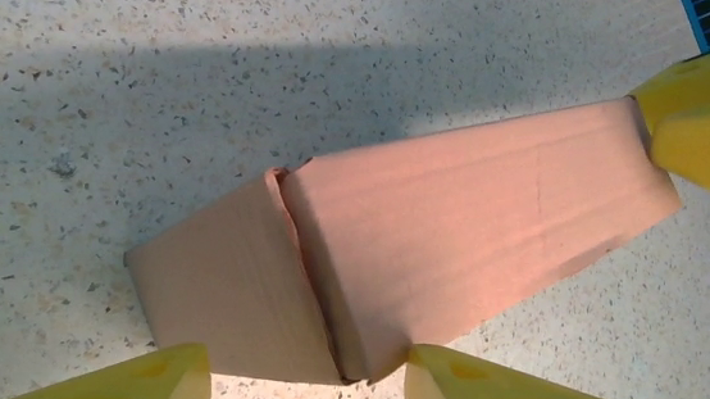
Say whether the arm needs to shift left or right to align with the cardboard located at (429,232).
Should be right.
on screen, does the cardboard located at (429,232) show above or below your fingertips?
In the image, the cardboard located at (429,232) is above the fingertips.
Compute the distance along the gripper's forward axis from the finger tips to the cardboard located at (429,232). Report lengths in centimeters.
Something like 1.9 centimeters.
